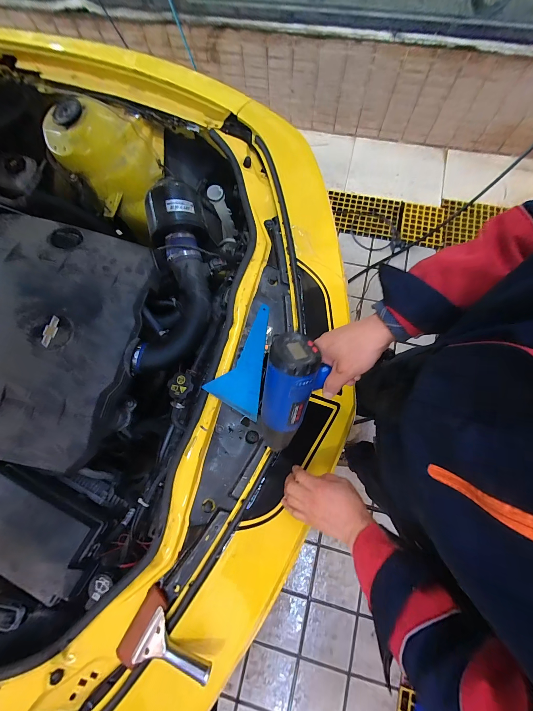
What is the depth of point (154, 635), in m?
0.466
